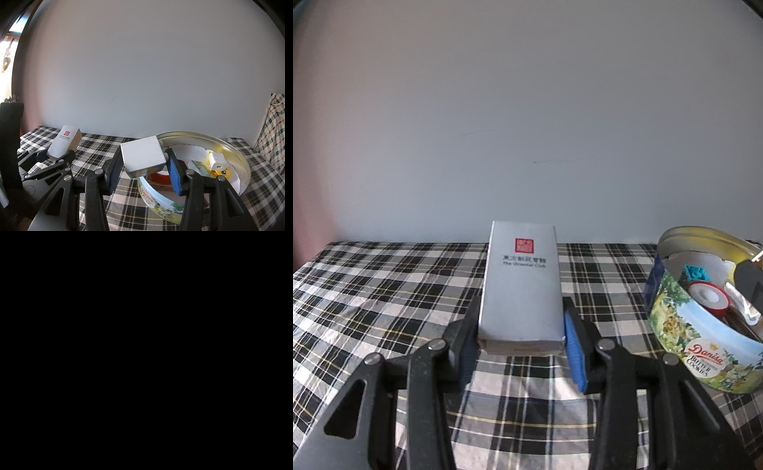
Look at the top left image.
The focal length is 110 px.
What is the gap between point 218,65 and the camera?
30.0 centimetres

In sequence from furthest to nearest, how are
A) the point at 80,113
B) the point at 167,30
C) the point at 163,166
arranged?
the point at 80,113
the point at 167,30
the point at 163,166

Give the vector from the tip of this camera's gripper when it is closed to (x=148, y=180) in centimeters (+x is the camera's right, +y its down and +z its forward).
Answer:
(0.9, 7.4, 5.9)

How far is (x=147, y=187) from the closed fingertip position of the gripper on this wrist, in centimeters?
5.7

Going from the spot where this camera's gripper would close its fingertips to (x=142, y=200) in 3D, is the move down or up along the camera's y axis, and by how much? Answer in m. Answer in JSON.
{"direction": "down", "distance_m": 0.109}

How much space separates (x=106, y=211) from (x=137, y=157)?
141mm

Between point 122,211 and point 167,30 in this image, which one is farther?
point 167,30

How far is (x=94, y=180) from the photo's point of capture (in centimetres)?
6.2

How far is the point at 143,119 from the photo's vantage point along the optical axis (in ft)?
1.29

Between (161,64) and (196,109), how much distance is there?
8.05 inches

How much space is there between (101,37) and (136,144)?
424mm

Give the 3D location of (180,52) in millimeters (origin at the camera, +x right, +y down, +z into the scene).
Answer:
(126, -240, 303)

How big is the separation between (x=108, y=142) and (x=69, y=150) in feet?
0.72

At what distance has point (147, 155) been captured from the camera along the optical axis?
96 mm

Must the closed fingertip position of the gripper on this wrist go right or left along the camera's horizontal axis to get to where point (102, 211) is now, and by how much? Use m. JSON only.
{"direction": "left", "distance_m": 0.023}

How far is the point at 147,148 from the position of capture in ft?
0.33

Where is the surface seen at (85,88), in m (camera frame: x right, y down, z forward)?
(-0.226, -0.134, 0.372)

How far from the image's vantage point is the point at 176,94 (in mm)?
355

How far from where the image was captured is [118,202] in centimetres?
15.8

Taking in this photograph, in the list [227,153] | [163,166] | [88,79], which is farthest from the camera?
[88,79]

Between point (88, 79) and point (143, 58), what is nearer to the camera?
point (143, 58)

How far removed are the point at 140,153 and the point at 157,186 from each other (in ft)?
0.42

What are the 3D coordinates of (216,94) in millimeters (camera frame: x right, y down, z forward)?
(276, -104, 339)

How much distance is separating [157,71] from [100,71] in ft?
0.66

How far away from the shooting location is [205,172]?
182 millimetres

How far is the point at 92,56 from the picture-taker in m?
0.33

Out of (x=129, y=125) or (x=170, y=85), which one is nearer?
(x=170, y=85)
